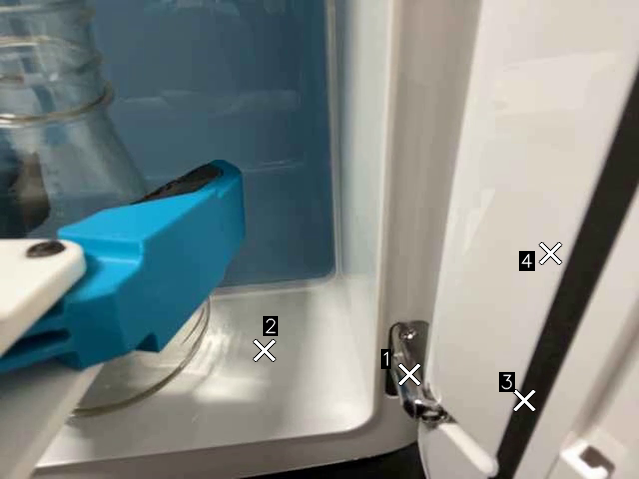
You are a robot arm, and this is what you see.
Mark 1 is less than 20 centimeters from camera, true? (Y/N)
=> Y
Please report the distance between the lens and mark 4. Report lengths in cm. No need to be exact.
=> around 8 centimeters
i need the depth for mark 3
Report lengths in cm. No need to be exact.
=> around 9 centimeters
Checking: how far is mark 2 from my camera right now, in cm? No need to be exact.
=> around 19 centimeters
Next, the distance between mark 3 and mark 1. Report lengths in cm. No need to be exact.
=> around 4 centimeters
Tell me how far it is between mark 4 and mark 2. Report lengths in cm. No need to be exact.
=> around 14 centimeters
